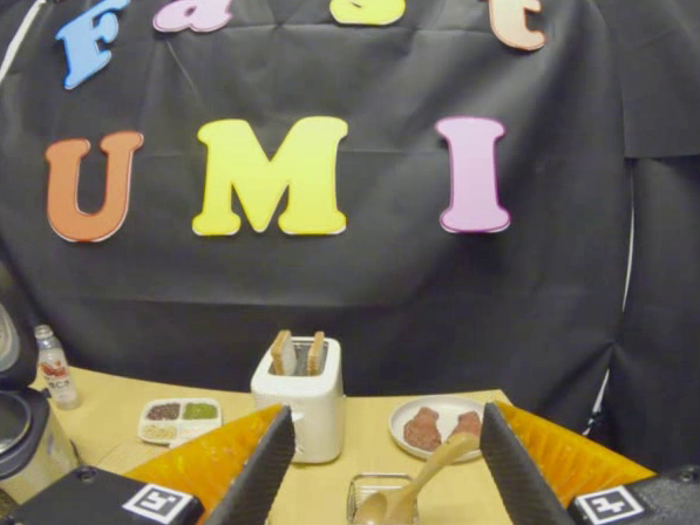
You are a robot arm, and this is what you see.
**Compute the depth of the white toaster at (x=298, y=396) in camera coordinates.**
463mm

**So how far is the white toaster at (x=298, y=396) from the wooden spoon at (x=421, y=483)?**
218mm

**Depth comparison between the wooden spoon at (x=421, y=483) and the compartment dish at (x=178, y=418): which is farther?**
the compartment dish

**What is the depth value of the surface at (x=335, y=0)?**
753mm

**What's the range from the camera to the surface at (x=666, y=212)?**
650mm

**Order the surface at (x=243, y=80) and the surface at (x=149, y=456) by distance to the camera: which is closest?**
the surface at (x=149, y=456)

**So how far away from us is the surface at (x=693, y=142) in this picture?**
530mm

